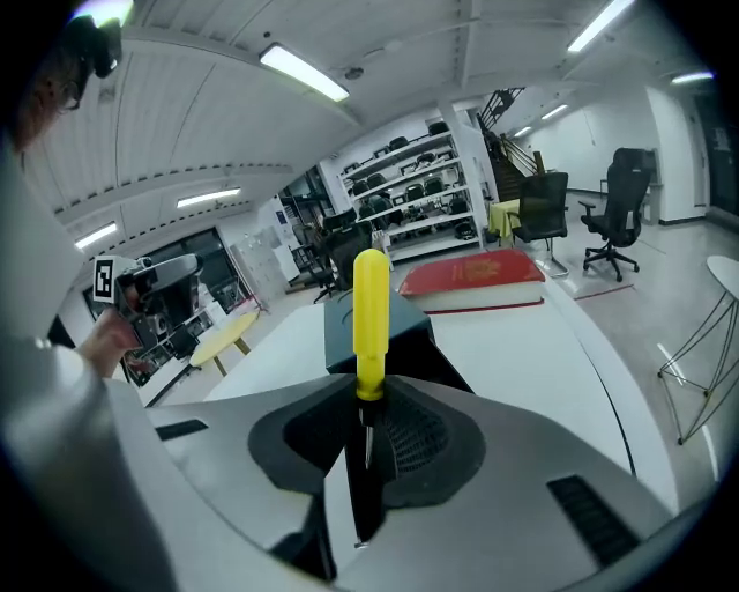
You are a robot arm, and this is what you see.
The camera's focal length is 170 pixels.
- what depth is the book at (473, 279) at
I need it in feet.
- 1.0 ft
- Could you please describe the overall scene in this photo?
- This is a wide, fisheye view of a bright indoor workspace with a white table in the foreground and a gripper reaching over it. Behind the table there are office chairs, shelves filled with dark items, and a staircase. Long ceiling lights run overhead, and a person is partly visible on the left.
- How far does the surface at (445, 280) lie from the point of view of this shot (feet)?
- 1.1 ft
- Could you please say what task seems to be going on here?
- A gripper appears to be handling a yellow-handled screwdriver above a white table.
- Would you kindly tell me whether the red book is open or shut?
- The red book is shut.
